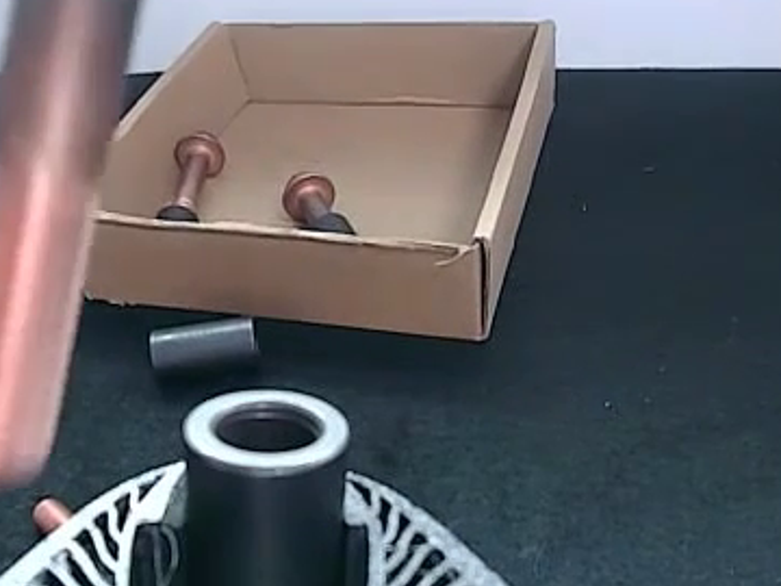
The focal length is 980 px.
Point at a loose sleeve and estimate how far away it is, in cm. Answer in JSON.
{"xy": [200, 344], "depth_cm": 32.1}
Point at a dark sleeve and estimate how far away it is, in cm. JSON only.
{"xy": [263, 556], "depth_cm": 11.4}
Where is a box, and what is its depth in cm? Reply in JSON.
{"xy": [476, 272], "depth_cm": 30.2}
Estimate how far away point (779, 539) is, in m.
0.249
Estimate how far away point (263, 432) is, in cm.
12.7
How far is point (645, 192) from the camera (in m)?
0.374
